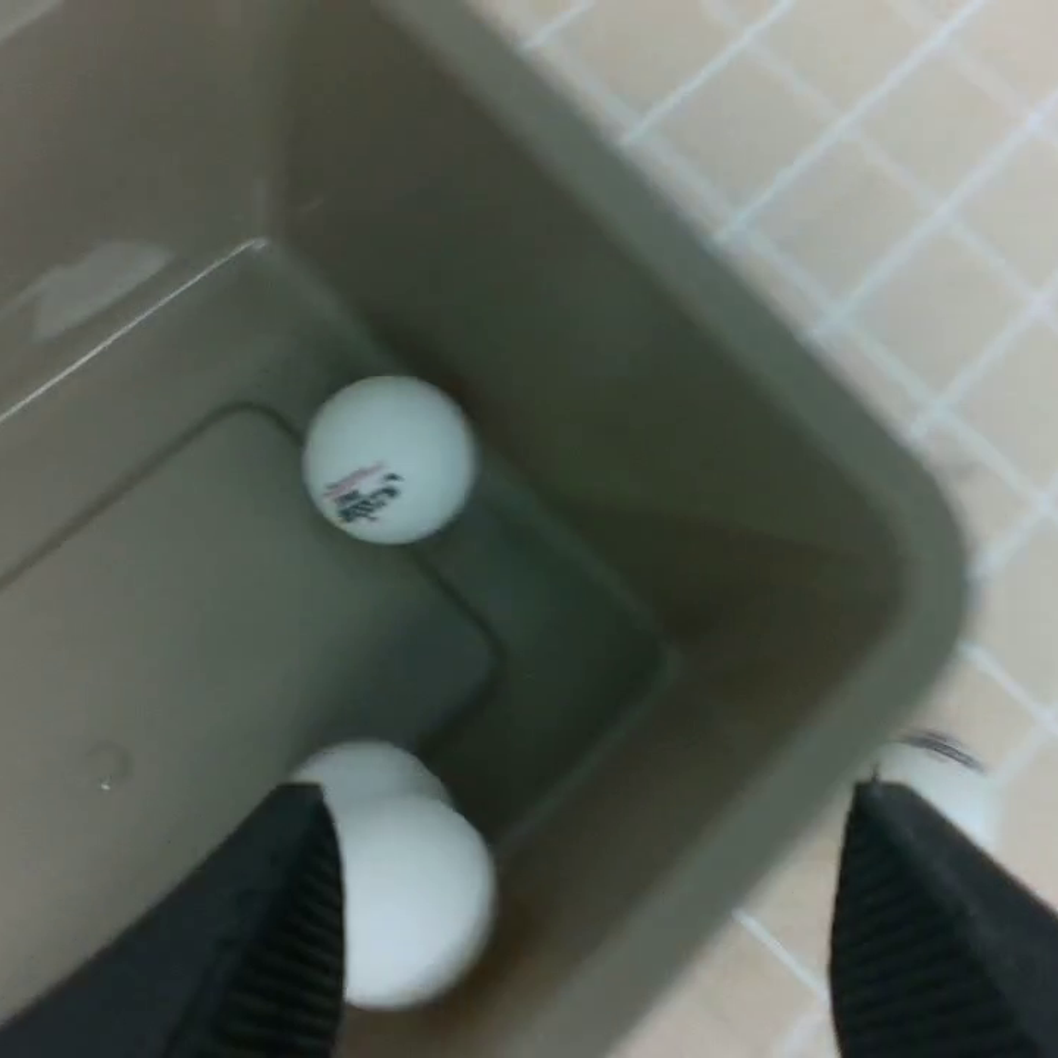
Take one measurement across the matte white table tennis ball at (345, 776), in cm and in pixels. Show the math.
Real size ≈ 3.0 cm
Endpoints: (299, 781), (428, 769)
Size in the image = sqrt((428 - 299)^2 + (781 - 769)^2) = 130 px
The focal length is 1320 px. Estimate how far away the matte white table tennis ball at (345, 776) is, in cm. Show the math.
Distance from the camera = focal length * real size / size in the image = 1320 * 3.0 / 130 = 30.5 cm
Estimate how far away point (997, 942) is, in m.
0.086
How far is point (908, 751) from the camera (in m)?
0.319
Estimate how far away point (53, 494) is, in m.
0.335
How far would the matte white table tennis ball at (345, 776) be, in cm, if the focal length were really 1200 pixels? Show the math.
Distance from the camera = focal length * real size / size in the image = 1200 * 3.0 / 130 = 27.7 cm
